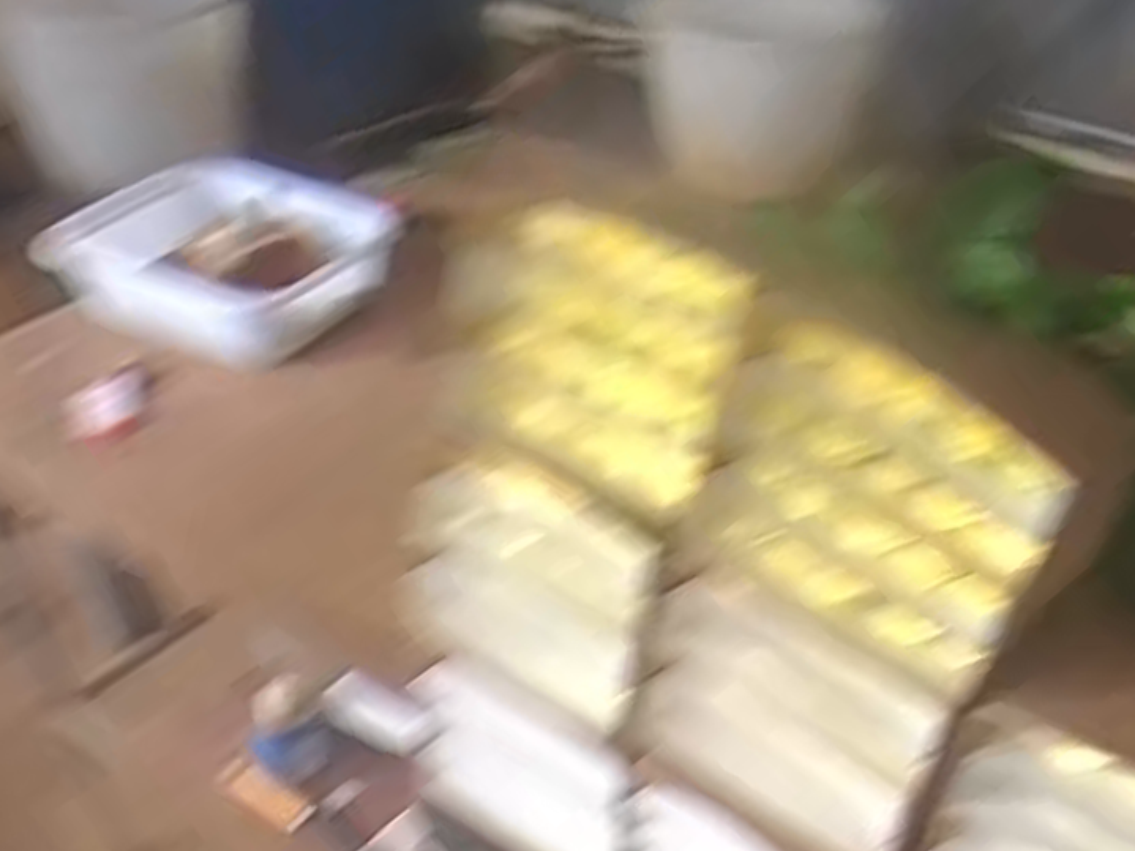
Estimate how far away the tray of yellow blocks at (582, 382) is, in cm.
69.5
